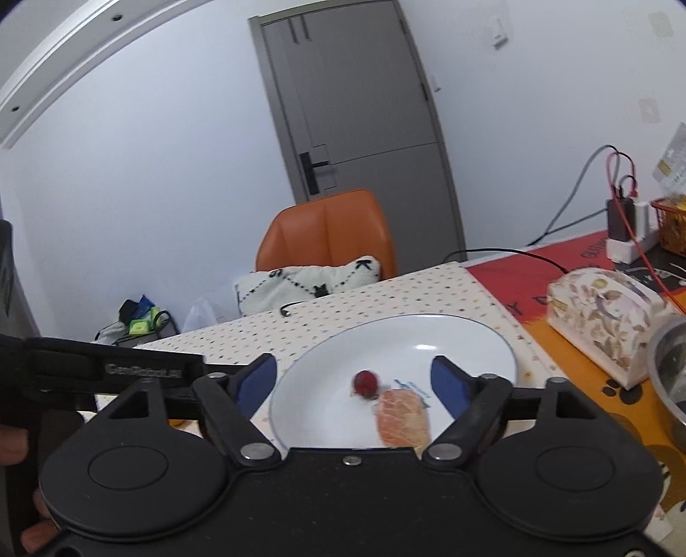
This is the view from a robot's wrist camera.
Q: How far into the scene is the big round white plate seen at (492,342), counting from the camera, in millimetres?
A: about 261mm
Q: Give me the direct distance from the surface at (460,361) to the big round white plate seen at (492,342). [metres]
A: about 0.04m
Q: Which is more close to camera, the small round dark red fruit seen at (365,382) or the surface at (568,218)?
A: the small round dark red fruit seen at (365,382)
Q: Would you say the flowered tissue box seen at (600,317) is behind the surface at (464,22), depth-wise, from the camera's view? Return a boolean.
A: false
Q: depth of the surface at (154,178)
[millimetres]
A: about 1620mm
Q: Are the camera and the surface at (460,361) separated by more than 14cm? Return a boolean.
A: true
